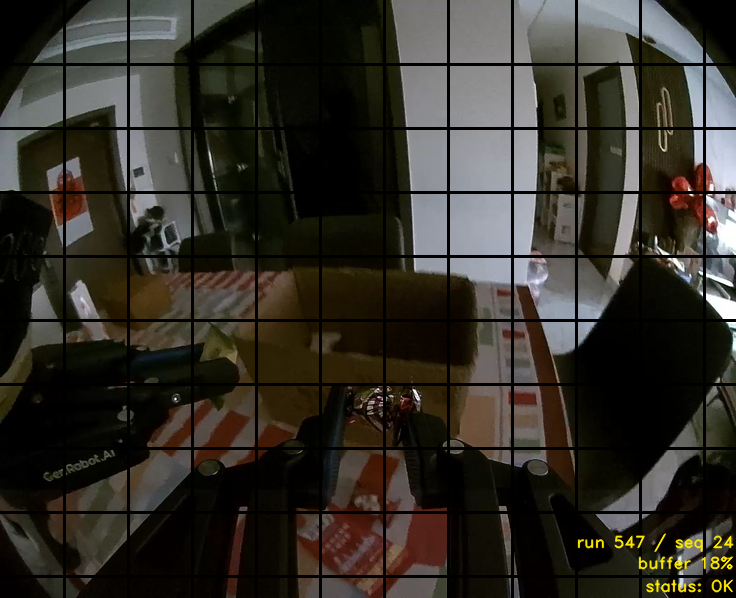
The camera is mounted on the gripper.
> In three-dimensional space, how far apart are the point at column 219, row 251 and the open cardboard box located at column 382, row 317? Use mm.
about 772mm
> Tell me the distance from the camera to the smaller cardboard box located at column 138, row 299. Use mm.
about 580mm
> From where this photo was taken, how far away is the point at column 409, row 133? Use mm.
about 1095mm
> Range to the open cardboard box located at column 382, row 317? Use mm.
about 373mm
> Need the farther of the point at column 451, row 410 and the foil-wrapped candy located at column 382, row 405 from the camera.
the point at column 451, row 410
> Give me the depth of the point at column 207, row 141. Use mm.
about 1459mm
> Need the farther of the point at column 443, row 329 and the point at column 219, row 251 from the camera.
the point at column 219, row 251
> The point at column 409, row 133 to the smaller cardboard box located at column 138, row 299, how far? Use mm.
about 1240mm
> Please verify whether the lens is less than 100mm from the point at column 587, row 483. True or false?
false
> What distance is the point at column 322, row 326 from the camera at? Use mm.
about 414mm
